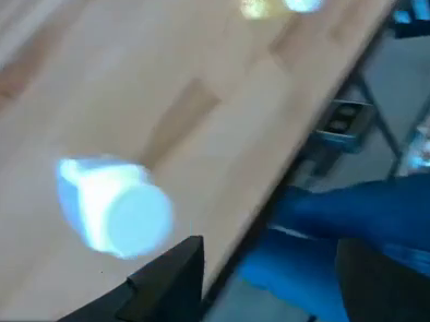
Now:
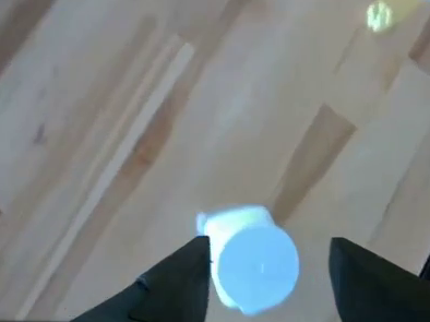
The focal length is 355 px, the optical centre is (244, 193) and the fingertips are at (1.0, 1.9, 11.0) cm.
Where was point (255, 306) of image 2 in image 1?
[133, 252]
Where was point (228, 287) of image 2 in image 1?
[114, 237]
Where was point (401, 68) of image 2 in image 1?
[262, 56]
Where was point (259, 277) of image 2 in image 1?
[138, 229]
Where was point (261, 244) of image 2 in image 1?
[142, 201]
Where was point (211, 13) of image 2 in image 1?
out of view
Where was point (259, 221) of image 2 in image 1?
[139, 180]
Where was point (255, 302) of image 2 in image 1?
[133, 249]
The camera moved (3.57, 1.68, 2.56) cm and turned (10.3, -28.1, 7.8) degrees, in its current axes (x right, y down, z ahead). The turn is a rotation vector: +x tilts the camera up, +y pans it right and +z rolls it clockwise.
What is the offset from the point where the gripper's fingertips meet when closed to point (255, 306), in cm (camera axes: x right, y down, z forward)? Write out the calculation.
Match in image 1: (133, 252)
Lens distortion: small
Without the rotation = (133, 252) rotated by (-10.3, 28.1, -7.8) degrees = (324, 322)
Disparity in x = 324 − 255 = 69 px
Pixels from centre = 324 − 244 = 80 px
Depth = (focal length × move right − pixels from centre × move ahead) / disparity = (355 × 3.57 − 80 × 2.56) / 69 = (1267.35 − 204.8) / 69 = 1062.55 / 69 = 15.4 cm
Right of the camera = (x − centre x) × depth / focal length = (255 − 244) × 15.4 / 355 = 0.5 cm
Down from the camera = (y − centre y) × depth / focal length = (306 − 193) × 15.4 / 355 = 4.9 cm
From the fingertips = (right, down, depth) − fingertips = (0.5, 4.9, 15.4) − (1.0, 1.9, 11.0) = (-0.5, 3.0, 4.4) cm
Would the fingertips close on that exact spot? no
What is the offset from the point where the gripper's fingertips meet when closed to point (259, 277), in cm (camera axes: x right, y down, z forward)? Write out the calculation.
Match in image 1: (138, 229)
Lens distortion: small
Without the rotation = (138, 229) rotated by (-10.3, 28.1, -7.8) degrees = (326, 297)
Disparity in x = 326 − 259 = 67 px
Pixels from centre = 326 − 244 = 82 px
Depth = (focal length × move right − pixels from centre × move ahead) / disparity = (355 × 3.57 − 82 × 2.56) / 67 = (1267.35 − 209.92) / 67 = 1057.43 / 67 = 15.8 cm
Right of the camera = (x − centre x) × depth / focal length = (259 − 244) × 15.8 / 355 = 0.7 cm
Down from the camera = (y − centre y) × depth / focal length = (277 − 193) × 15.8 / 355 = 3.7 cm
From the fingertips = (right, down, depth) − fingertips = (0.7, 3.7, 15.8) − (1.0, 1.9, 11.0) = (-0.3, 1.8, 4.8) cm
Would the fingertips close on that exact spot? no
